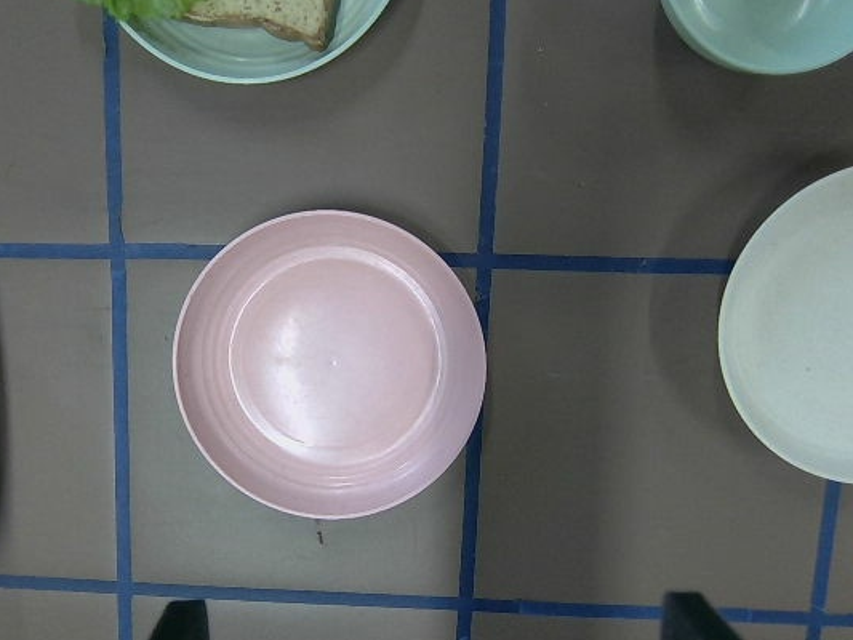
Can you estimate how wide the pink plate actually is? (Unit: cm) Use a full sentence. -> The real width of the pink plate is roughly 20.3 centimeters.
